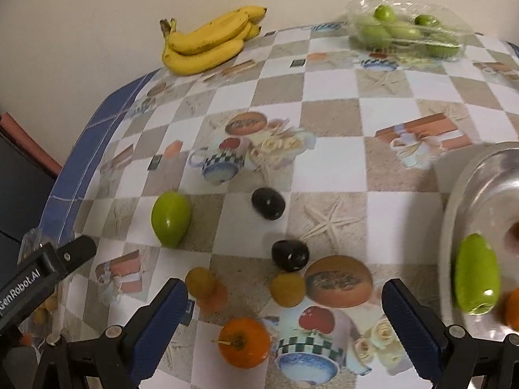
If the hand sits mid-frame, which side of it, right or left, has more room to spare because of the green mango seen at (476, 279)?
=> left
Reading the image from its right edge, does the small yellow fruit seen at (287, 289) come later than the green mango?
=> yes
